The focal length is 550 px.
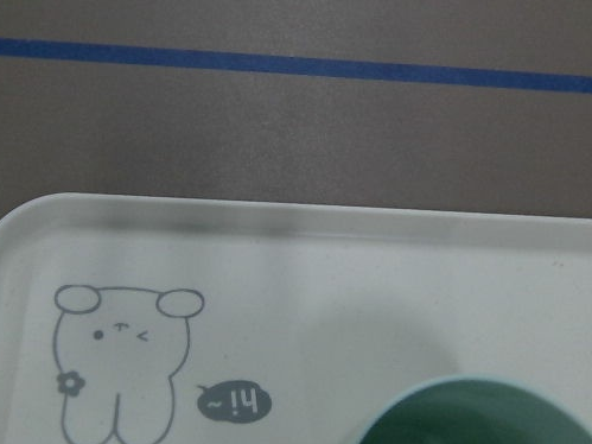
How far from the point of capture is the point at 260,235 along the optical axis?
0.235 m

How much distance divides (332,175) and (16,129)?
0.476 ft

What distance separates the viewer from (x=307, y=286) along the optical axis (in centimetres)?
23.0

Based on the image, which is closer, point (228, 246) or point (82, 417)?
point (82, 417)

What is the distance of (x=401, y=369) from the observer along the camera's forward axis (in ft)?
0.729

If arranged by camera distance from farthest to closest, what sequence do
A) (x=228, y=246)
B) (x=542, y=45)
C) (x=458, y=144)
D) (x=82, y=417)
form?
1. (x=542, y=45)
2. (x=458, y=144)
3. (x=228, y=246)
4. (x=82, y=417)

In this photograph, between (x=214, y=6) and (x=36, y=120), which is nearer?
(x=36, y=120)

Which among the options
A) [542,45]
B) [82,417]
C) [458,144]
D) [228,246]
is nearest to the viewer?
[82,417]

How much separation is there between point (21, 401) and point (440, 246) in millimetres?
181

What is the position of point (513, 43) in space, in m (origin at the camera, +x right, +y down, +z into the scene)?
(0.111, -0.091, 0.288)

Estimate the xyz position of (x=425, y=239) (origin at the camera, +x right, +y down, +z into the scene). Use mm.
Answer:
(56, 8, 242)

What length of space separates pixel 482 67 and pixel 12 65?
0.750 feet

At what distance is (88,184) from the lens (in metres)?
0.238

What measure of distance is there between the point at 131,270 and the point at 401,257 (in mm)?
115

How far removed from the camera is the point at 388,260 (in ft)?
0.778

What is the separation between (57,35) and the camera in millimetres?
263

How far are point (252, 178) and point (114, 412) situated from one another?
113 mm

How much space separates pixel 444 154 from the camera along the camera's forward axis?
0.261 meters

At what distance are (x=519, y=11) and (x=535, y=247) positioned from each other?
13.2cm

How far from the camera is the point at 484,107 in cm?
27.2

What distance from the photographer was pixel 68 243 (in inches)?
8.83

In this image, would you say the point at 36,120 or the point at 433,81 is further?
the point at 433,81

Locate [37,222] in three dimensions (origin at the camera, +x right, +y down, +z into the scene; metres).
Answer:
(-0.107, 0.000, 0.223)
